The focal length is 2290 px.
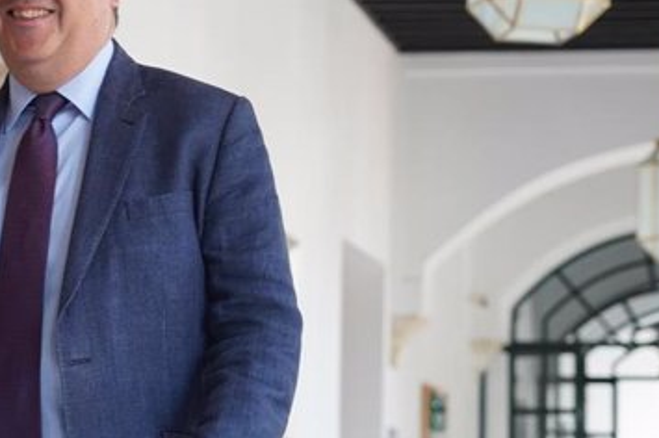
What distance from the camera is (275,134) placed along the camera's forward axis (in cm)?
1027

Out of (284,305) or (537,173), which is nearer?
(284,305)

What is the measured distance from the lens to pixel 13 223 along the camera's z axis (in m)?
2.69

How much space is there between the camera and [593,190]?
17861mm

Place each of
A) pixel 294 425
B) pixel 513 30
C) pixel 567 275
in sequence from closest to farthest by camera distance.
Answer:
pixel 513 30 → pixel 294 425 → pixel 567 275

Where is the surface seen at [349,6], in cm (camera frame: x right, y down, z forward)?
(11, -116, 1250)

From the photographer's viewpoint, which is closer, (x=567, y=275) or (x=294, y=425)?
(x=294, y=425)

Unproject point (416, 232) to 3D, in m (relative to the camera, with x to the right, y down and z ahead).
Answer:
(0.54, 0.09, 14.35)

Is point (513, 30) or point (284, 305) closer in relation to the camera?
point (284, 305)

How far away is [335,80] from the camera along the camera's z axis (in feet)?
39.1

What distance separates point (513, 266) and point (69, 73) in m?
15.7

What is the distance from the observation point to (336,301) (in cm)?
1202

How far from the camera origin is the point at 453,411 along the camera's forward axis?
1815 cm

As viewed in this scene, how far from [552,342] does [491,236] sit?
4.10ft

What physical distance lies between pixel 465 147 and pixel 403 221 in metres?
0.60

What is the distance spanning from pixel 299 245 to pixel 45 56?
8123 millimetres

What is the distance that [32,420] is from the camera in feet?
8.53

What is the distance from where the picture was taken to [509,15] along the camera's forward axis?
26.8 feet

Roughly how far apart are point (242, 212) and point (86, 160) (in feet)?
0.66

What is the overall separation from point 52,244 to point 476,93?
11.7m

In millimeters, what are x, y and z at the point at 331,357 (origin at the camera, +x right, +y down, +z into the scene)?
(9, 717, 11918)

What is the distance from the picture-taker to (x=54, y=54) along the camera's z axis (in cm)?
269

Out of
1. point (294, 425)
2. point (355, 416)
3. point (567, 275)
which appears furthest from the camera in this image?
point (567, 275)
